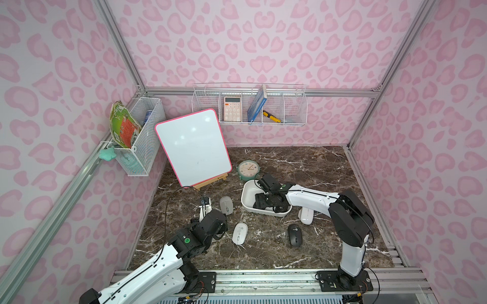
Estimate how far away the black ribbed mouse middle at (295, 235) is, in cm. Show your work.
Opposite edges: (295, 224), (295, 246)
Actual span ≈ 9.8 cm
Apparent span = 246 - 224 = 22 px
Focal length ≈ 190 px
Depth = focal length × actual span / apparent span = 190 × 9.8 / 22 = 84.6 cm
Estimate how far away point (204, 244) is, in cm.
57.4
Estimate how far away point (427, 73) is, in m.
0.742
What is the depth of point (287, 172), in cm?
109.8
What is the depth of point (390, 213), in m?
0.946
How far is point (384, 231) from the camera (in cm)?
89.5
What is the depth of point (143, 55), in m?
0.849
